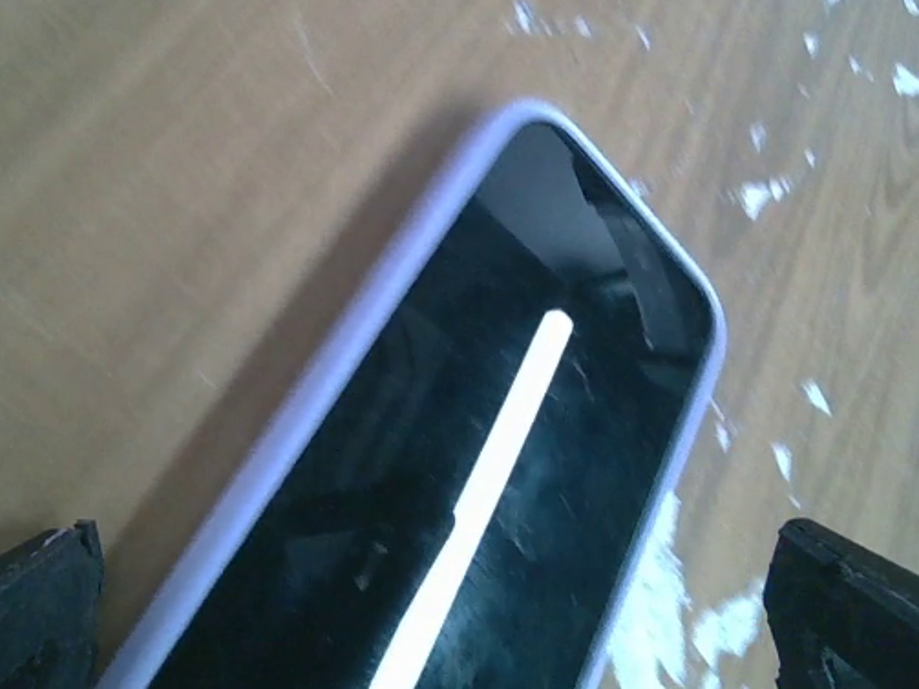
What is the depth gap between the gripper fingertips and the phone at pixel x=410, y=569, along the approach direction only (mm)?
14 mm.
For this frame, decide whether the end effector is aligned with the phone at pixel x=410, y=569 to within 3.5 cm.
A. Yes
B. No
A
